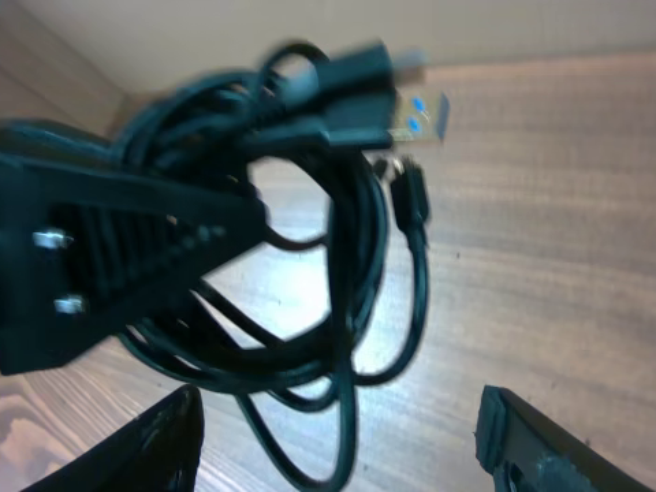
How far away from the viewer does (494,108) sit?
478mm

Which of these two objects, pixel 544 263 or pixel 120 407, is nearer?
pixel 544 263

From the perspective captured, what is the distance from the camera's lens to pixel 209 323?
165 mm

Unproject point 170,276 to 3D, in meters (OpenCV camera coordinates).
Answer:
(-0.050, 0.010, 0.143)

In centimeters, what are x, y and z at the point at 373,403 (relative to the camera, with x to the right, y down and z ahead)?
(4.3, 14.6, 40.8)

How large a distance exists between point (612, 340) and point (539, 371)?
0.060m

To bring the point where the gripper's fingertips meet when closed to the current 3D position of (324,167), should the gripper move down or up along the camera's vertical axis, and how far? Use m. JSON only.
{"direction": "up", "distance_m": 0.062}

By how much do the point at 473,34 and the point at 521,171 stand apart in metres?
0.171

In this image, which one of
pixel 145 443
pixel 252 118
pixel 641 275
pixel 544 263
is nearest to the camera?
pixel 145 443

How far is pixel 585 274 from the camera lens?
363 millimetres

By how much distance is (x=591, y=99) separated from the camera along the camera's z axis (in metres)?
0.426

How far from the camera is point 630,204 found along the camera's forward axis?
0.368 meters

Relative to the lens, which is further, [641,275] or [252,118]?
[641,275]

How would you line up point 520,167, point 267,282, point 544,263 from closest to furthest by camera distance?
point 544,263 < point 520,167 < point 267,282

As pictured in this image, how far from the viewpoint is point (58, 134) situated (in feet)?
0.462

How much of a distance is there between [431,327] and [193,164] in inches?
12.56

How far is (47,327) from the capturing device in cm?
12.9

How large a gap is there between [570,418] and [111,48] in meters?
0.882

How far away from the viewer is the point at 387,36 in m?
0.532

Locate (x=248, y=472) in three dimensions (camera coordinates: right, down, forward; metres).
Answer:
(-0.079, 0.225, 0.443)

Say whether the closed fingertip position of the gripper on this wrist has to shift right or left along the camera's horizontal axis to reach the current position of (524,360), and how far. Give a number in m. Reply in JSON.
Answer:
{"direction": "right", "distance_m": 0.159}

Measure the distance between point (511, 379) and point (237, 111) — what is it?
32.1 cm

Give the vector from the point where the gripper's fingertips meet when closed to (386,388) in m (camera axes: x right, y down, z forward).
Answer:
(0.050, 0.098, 0.314)

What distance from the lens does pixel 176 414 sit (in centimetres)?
8.1

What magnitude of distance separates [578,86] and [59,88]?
86.6cm

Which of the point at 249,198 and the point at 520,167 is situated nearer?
the point at 249,198

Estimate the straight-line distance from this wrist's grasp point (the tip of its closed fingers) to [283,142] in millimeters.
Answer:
82
